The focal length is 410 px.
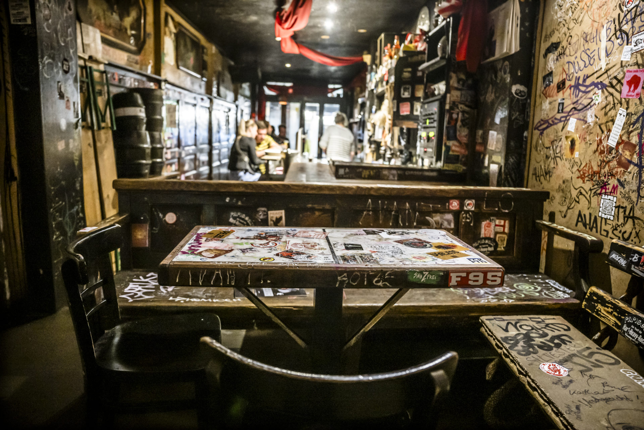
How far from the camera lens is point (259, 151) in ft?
28.7

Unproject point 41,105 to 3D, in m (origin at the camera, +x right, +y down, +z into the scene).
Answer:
(-1.91, -0.75, 2.79)

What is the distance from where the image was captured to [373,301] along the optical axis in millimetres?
2197

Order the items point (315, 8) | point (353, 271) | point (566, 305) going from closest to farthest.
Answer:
point (353, 271)
point (566, 305)
point (315, 8)

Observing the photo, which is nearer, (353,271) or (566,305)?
(353,271)

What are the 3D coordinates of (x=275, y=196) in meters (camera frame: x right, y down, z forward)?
(-0.31, -0.12, 2.71)

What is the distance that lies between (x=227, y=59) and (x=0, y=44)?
8416mm

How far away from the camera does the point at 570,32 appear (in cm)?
283

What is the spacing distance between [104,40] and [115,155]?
4.14 ft

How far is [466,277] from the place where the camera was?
154 centimetres

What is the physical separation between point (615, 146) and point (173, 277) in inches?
98.7

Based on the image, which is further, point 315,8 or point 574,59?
point 315,8

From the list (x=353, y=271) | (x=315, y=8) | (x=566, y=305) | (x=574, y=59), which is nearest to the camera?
(x=353, y=271)

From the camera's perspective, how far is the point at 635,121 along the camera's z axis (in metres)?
2.24

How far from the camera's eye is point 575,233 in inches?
93.2

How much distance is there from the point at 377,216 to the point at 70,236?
2374 mm

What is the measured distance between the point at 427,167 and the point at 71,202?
10.3 feet

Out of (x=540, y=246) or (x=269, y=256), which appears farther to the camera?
(x=540, y=246)

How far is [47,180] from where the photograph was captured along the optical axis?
9.49 ft

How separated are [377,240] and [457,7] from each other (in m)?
2.93

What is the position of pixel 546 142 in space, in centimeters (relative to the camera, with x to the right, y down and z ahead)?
(171, -55, 311)

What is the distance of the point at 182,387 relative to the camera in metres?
2.21

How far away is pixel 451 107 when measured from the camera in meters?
4.00
